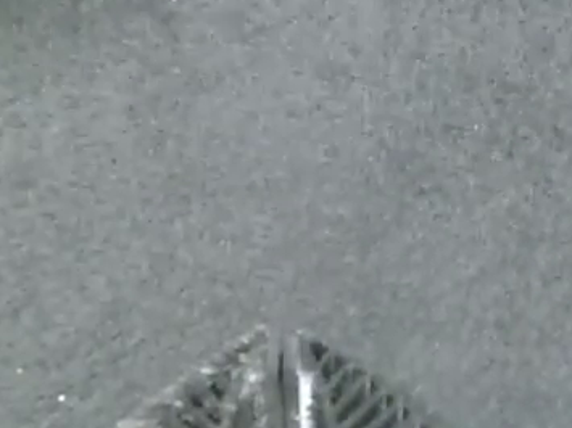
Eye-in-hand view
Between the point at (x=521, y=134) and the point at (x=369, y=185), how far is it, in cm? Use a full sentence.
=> In the real scene, the point at (x=369, y=185) and the point at (x=521, y=134) are separated by 3.6 cm, point to point.
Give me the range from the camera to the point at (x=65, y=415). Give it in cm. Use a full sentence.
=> The estimated depth of the point at (x=65, y=415) from the camera is 12.9 cm.
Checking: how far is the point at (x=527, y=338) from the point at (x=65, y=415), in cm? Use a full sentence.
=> A straight line from the point at (x=527, y=338) to the point at (x=65, y=415) would be 9.1 cm long.
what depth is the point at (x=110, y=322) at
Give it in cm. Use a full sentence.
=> The point at (x=110, y=322) appears at a camera distance of 13.1 cm.
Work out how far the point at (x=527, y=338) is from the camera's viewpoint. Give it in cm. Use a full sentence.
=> Seen from the camera, the point at (x=527, y=338) lies at a depth of 14.7 cm.
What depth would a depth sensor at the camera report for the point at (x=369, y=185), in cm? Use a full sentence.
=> The camera sees the point at (x=369, y=185) at a depth of 14.4 cm.
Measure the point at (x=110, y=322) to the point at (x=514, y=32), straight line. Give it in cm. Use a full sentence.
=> The point at (x=110, y=322) and the point at (x=514, y=32) sit about 10.1 cm from each other.
